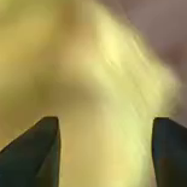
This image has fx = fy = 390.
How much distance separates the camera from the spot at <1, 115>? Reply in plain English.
The spot at <1, 115> appears at a camera distance of 21.4 cm.
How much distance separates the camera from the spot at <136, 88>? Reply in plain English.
The spot at <136, 88> appears at a camera distance of 21.6 cm.
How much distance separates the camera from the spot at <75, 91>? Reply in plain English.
The spot at <75, 91> appears at a camera distance of 21.9 cm.
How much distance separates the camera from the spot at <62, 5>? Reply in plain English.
The spot at <62, 5> appears at a camera distance of 21.7 cm.
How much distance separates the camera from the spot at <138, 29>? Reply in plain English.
The spot at <138, 29> appears at a camera distance of 33.0 cm.
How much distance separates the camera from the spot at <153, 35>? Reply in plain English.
The spot at <153, 35> appears at a camera distance of 33.3 cm.
